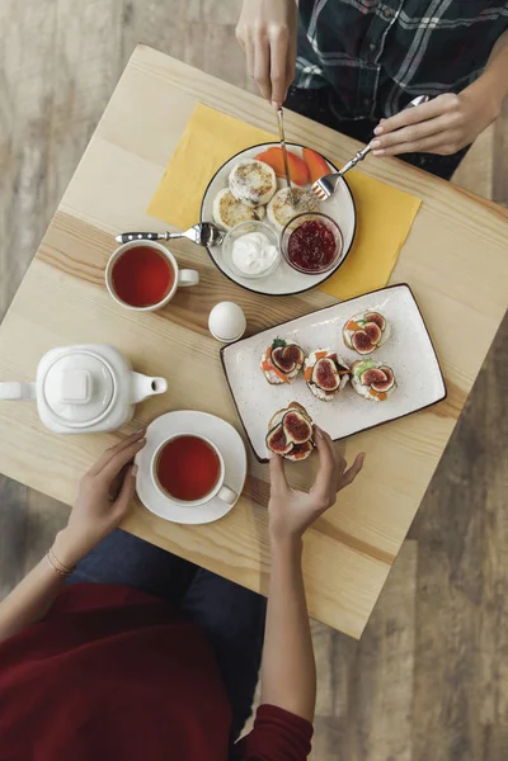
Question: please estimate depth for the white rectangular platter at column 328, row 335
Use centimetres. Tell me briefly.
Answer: The white rectangular platter at column 328, row 335 appears at a camera distance of 111 cm.

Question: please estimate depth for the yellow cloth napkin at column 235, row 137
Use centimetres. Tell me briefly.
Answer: The yellow cloth napkin at column 235, row 137 appears at a camera distance of 112 cm.

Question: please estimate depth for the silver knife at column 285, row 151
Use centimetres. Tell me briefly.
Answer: The silver knife at column 285, row 151 appears at a camera distance of 109 cm.

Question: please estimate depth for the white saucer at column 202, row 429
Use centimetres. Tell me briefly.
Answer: The white saucer at column 202, row 429 appears at a camera distance of 108 cm.

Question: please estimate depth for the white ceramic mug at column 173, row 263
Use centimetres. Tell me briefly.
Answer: The white ceramic mug at column 173, row 263 appears at a camera distance of 106 cm.

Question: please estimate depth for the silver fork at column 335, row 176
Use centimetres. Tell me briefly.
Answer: The silver fork at column 335, row 176 appears at a camera distance of 110 cm.

